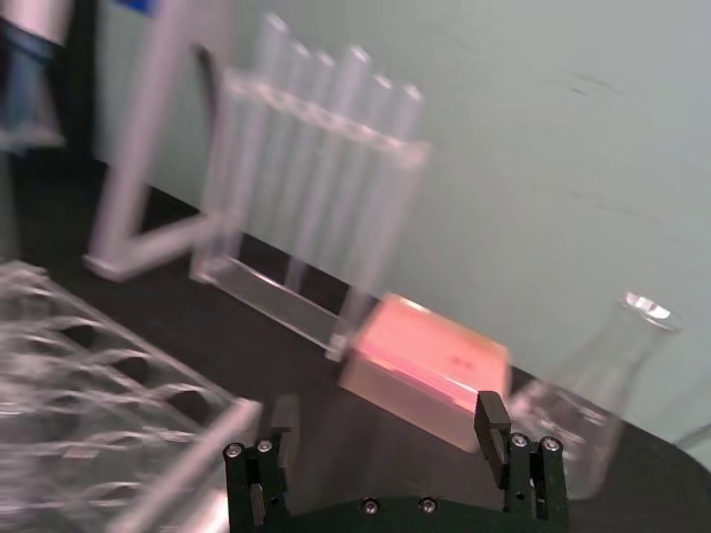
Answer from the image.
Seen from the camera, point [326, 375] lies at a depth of 36.6 centimeters.
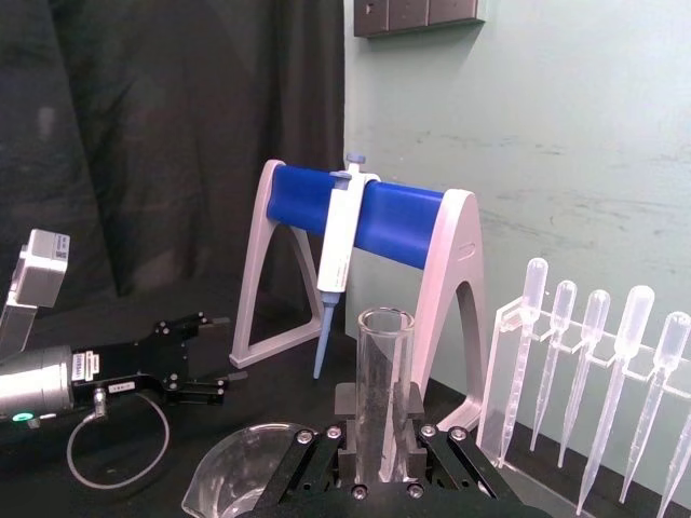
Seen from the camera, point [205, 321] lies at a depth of 46.4 centimeters.
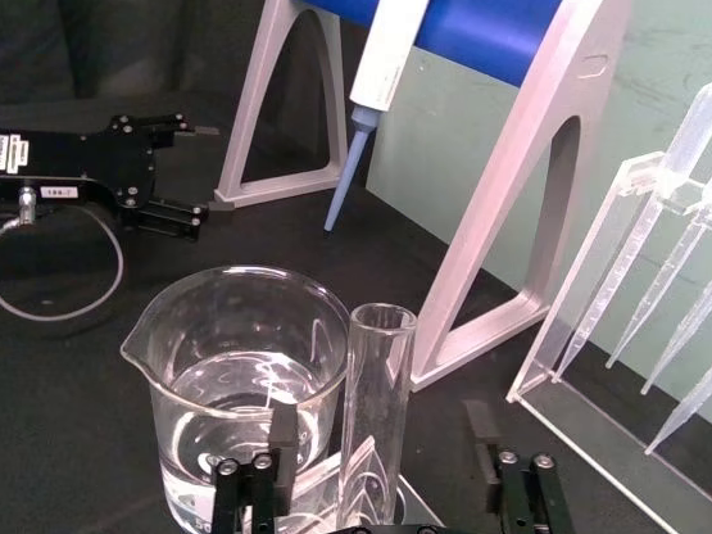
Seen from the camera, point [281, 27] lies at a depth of 45.8 centimeters.
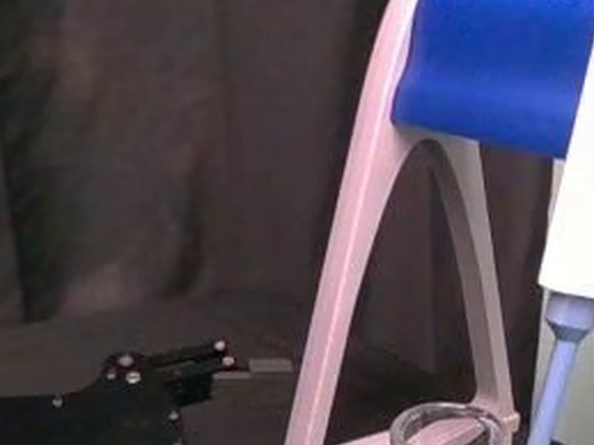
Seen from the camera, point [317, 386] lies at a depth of 49.7 centimeters.
